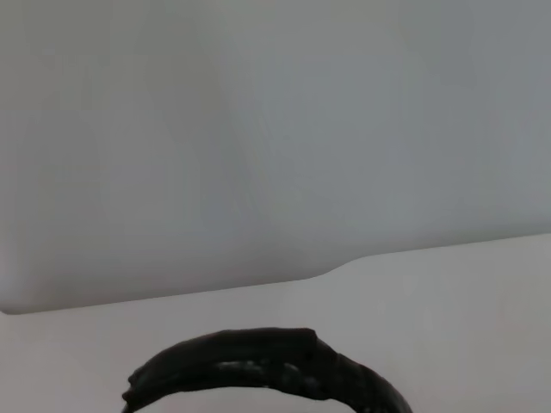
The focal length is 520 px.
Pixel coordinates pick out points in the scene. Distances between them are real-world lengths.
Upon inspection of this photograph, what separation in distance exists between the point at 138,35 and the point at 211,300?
0.754 feet

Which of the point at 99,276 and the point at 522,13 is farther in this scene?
the point at 99,276

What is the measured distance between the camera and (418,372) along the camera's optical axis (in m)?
0.346

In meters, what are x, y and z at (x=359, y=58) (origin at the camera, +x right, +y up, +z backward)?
(0.059, 0.114, -0.397)

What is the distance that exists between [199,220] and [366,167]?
0.528 feet

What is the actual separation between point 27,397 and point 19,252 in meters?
0.166

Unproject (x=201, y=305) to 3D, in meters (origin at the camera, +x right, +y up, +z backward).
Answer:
(-0.071, -0.087, -0.464)

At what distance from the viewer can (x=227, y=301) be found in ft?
1.516

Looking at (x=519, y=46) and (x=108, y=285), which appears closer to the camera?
(x=519, y=46)

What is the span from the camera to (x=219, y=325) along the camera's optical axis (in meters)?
0.432

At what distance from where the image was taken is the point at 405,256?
46.8 cm

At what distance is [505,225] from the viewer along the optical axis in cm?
46.5

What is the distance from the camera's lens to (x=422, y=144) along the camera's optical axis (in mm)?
430

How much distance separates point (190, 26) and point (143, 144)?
0.110 meters

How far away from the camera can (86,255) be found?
51.3 cm

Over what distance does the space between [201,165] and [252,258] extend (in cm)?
10.7

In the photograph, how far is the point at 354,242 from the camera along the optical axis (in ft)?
1.589

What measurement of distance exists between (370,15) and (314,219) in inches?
7.12

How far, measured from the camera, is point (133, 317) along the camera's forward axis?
0.469m

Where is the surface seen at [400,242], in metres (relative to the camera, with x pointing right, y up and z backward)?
(0.110, -0.032, -0.481)
